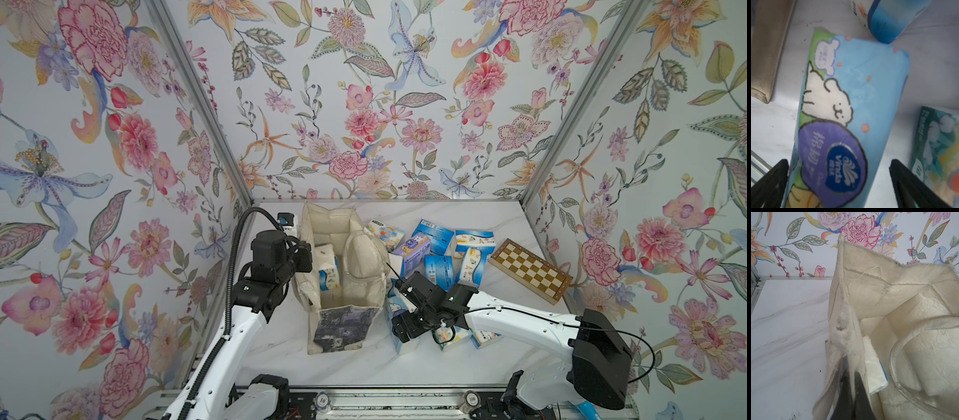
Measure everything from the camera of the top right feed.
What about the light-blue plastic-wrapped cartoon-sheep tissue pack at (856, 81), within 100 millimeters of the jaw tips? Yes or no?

Yes.

